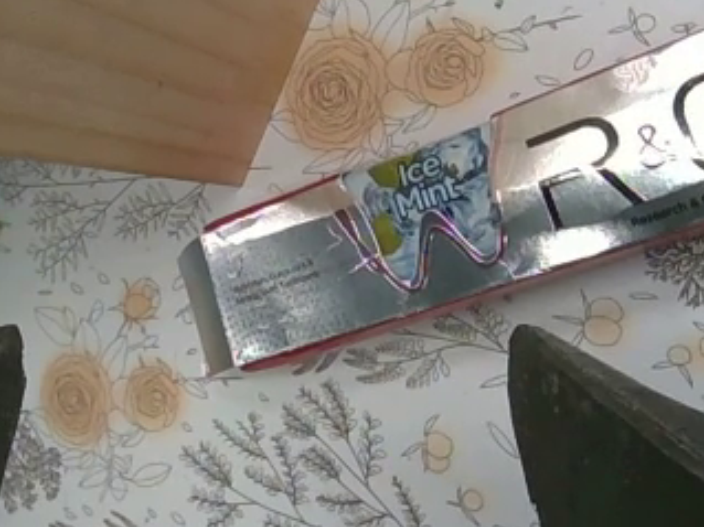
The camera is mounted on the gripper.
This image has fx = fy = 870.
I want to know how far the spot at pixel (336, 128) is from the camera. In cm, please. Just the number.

30.9

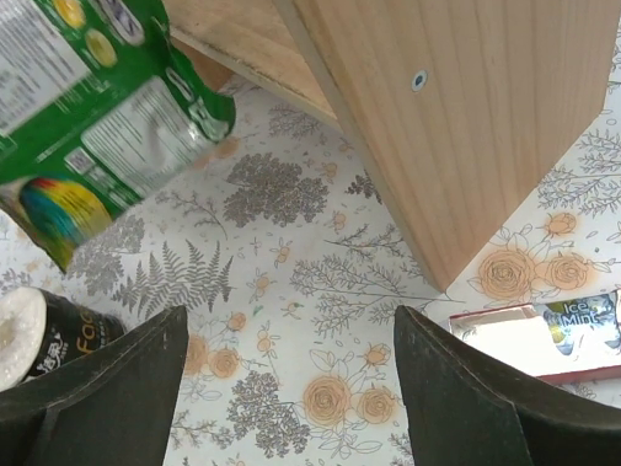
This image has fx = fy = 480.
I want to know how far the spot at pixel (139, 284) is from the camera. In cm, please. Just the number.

51.9

